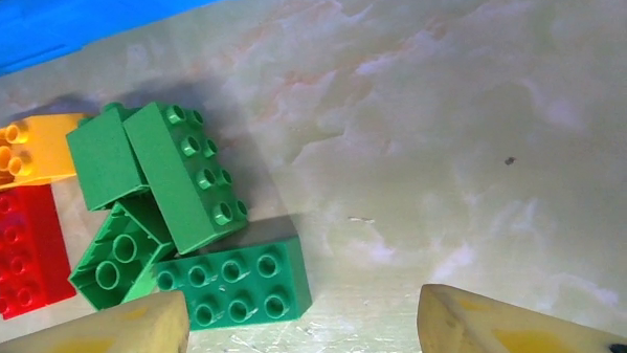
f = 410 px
Q: Which side of the green brick at (191, 186) do I put my fingers on to slide it farther from the gripper, right or left, in the camera view?
(A) left
(B) right
A: B
Q: If the arm must stay on the far side of the green brick at (191, 186) from the yellow-orange lego at (25, 153), which side of the green brick at (191, 186) should it be on, left or right?
(A) left
(B) right
A: B
